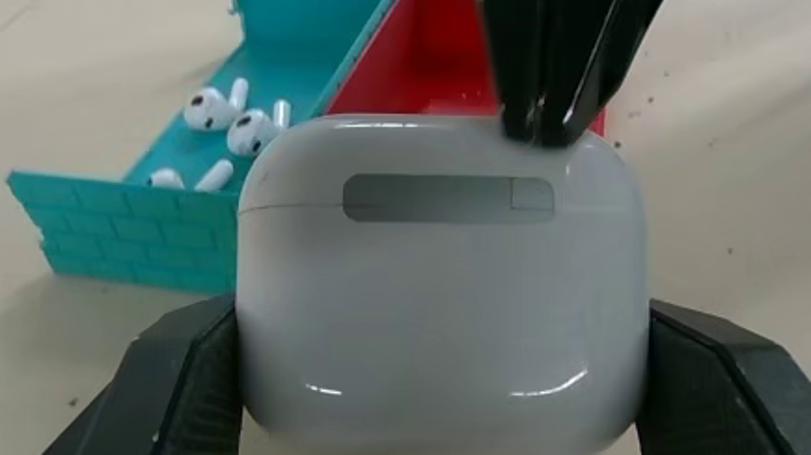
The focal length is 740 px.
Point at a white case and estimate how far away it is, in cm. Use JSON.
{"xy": [440, 289], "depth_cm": 8.8}
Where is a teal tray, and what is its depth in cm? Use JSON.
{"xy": [211, 140], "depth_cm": 27.2}
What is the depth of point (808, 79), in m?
0.280
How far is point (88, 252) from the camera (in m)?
0.211
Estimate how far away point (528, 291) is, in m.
0.087
